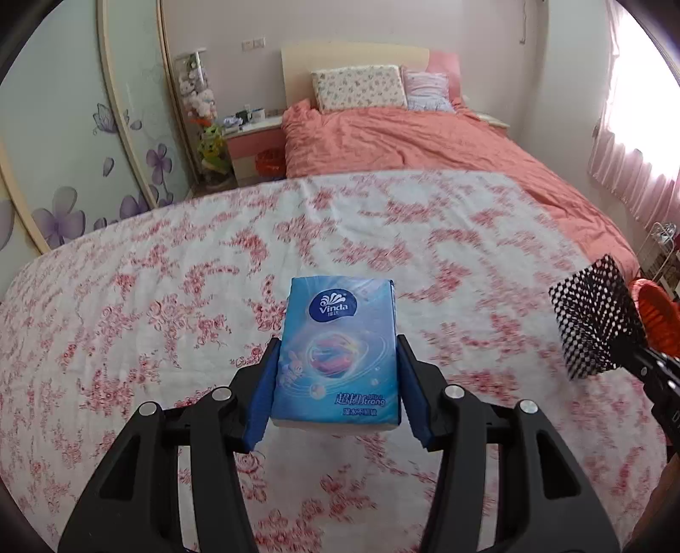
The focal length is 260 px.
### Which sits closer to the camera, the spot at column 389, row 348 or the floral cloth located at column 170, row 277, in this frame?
the spot at column 389, row 348

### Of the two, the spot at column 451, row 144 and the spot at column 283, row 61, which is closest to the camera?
the spot at column 451, row 144

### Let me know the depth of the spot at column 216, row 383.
0.157 m

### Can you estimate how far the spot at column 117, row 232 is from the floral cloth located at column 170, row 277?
0.203 m

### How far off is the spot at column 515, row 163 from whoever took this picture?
1.051 m

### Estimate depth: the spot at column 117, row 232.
0.299 m

